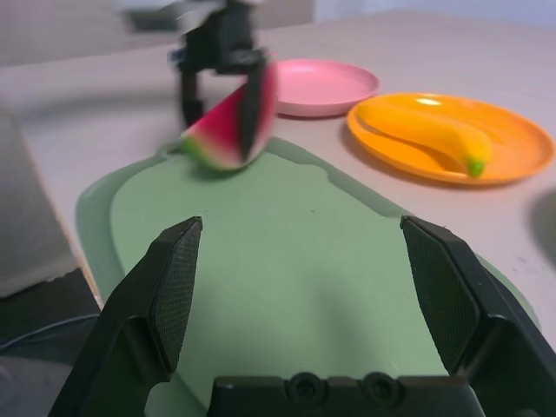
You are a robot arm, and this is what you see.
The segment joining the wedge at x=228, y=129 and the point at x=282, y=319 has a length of 15.2 cm.
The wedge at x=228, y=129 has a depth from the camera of 26.8 cm.
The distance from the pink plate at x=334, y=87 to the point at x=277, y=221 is 27.5 cm.
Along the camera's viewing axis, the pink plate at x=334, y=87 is 44.8 cm out.
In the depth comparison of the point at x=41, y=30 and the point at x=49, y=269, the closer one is the point at x=41, y=30.
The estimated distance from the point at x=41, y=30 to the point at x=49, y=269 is 69.0 cm.
